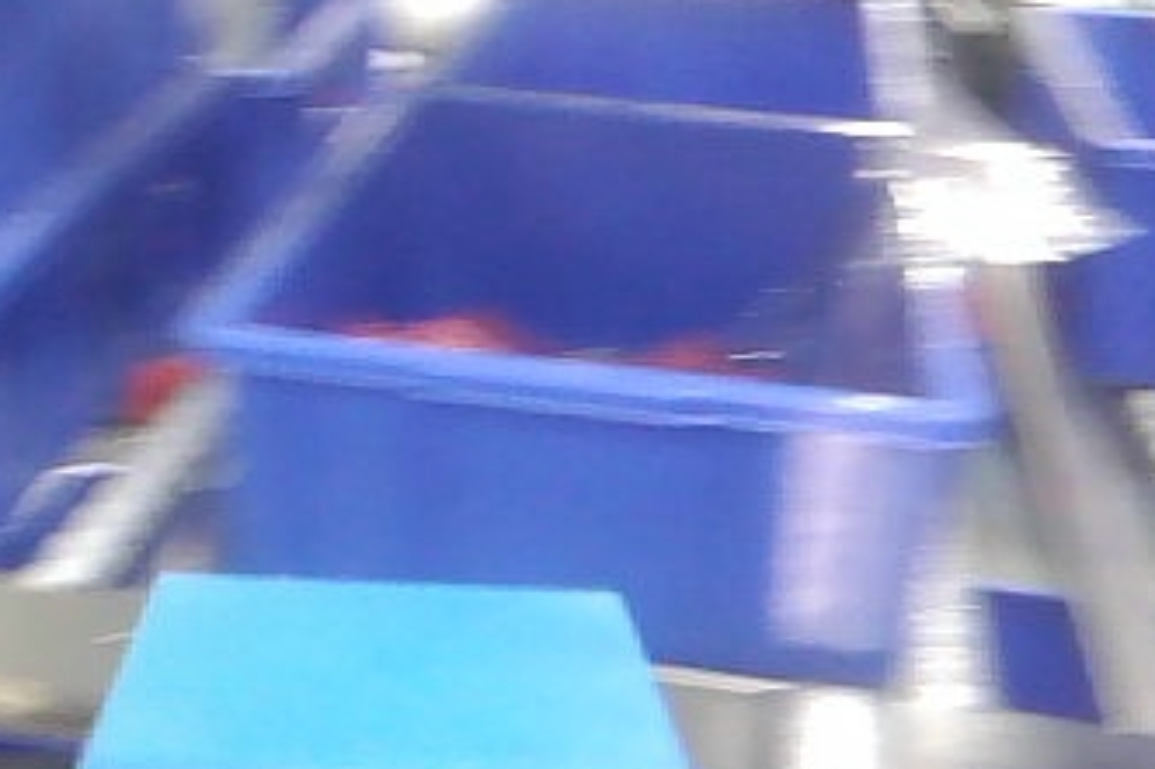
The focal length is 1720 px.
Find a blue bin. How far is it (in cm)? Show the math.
Position in the image: (760, 513)
Edges: (191, 314), (990, 428)
Size in pixels = √((990 − 191)² + (428 − 314)²) = 807 px
True size ≈ 34.4 cm
Distance = focal length × true size ÷ size in pixels = 1720 × 34.4 ÷ 807 = 73.3 cm
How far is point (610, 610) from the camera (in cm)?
11.5
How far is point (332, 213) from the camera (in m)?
0.986
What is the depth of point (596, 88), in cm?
150.7
